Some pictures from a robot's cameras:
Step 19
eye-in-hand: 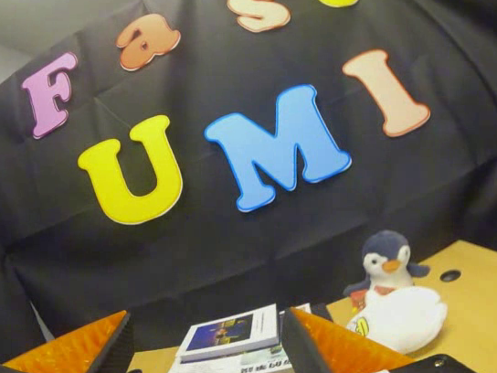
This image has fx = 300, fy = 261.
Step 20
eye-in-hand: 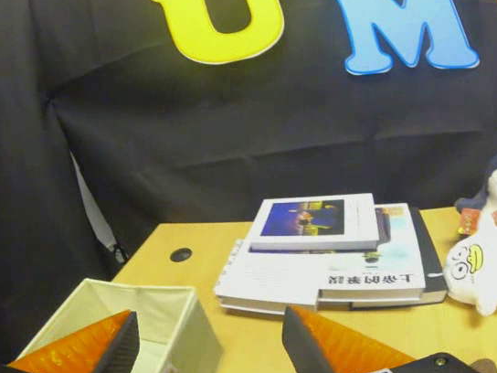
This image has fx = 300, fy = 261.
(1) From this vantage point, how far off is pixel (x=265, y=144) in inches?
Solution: Its depth is about 29.9 in.
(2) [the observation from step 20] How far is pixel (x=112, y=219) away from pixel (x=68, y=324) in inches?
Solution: Roughly 29.9 in in a straight line.
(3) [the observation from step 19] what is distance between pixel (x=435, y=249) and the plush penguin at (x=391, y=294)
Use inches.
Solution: Roughly 16.3 in.
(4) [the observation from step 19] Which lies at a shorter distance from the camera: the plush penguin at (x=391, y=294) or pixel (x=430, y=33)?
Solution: It looks like the plush penguin at (x=391, y=294) is nearer.
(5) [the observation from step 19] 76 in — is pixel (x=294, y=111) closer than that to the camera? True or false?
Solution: True.
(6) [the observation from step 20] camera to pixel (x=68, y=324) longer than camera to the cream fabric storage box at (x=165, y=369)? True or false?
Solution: True.
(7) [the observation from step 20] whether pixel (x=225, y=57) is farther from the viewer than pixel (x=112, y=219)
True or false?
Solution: False.
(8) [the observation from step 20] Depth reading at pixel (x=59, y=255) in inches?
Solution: The camera is 33.0 in from pixel (x=59, y=255).
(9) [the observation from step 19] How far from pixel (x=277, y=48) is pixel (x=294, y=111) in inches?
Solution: ~9.9 in
